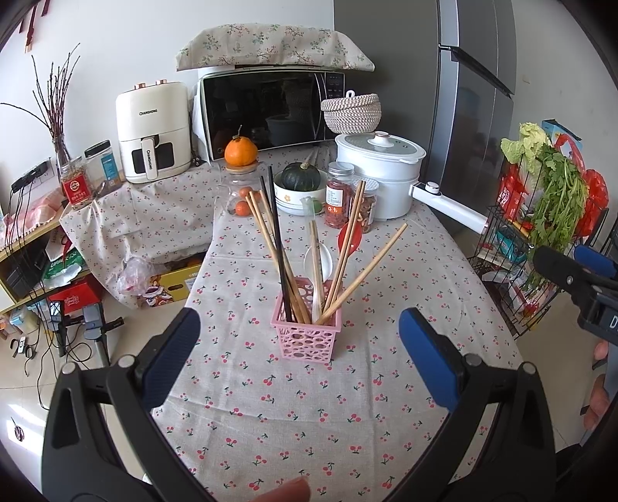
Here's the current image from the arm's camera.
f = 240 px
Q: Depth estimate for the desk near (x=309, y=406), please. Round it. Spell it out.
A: twenty-five centimetres
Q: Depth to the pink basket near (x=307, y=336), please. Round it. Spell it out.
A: twenty-seven centimetres
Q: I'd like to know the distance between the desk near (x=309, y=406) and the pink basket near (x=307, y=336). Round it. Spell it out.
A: ten centimetres
